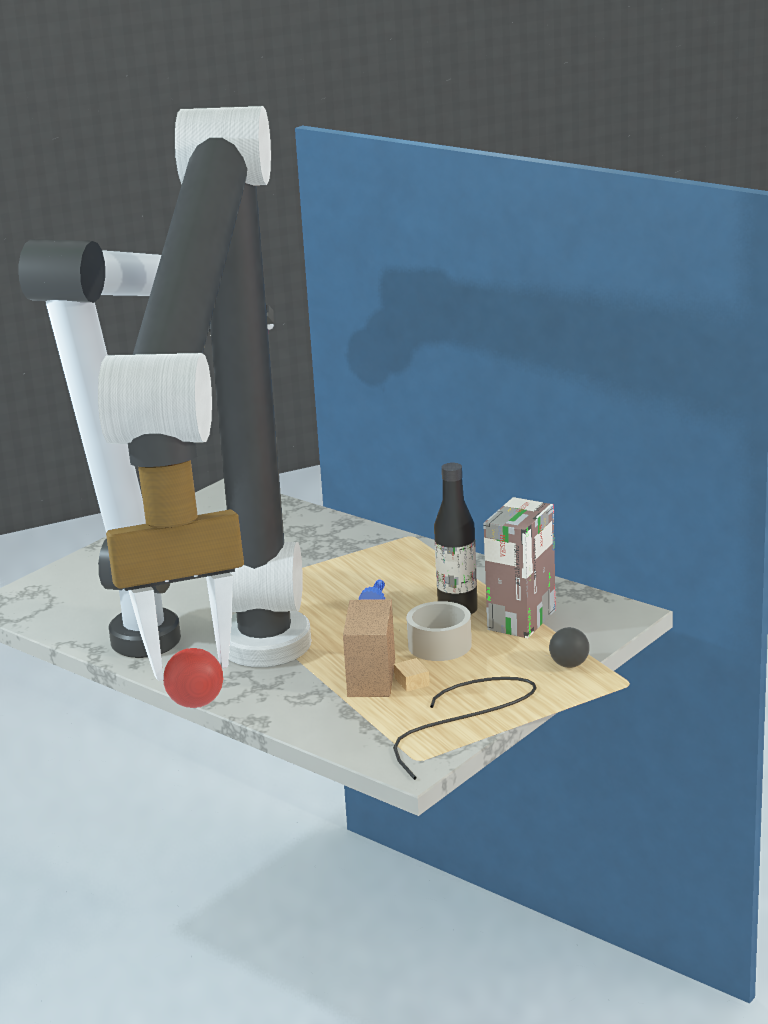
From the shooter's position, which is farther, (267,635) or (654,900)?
(654,900)

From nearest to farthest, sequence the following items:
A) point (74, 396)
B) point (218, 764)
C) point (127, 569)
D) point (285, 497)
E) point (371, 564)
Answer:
point (127, 569) → point (74, 396) → point (371, 564) → point (285, 497) → point (218, 764)

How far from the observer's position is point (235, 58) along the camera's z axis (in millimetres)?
5068

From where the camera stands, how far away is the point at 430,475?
11.034ft

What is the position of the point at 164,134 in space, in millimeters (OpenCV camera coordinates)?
(-591, -1016, 5065)

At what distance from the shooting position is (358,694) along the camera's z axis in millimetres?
2599

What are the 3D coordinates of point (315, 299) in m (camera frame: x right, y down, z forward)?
(-0.123, -0.383, 3.391)

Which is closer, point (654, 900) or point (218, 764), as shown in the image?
point (654, 900)

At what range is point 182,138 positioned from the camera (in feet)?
7.931

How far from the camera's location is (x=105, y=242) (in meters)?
5.109

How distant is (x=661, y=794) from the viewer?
3.278m

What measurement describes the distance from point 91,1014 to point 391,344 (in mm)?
1318

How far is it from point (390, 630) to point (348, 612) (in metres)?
0.064

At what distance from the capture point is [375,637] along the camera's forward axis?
255.9 centimetres

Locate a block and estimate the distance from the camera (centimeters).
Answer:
[411,674], 260.4 centimeters

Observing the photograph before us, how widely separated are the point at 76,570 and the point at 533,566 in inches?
30.47

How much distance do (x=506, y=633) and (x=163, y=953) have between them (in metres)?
1.190

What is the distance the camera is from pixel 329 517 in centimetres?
314.8
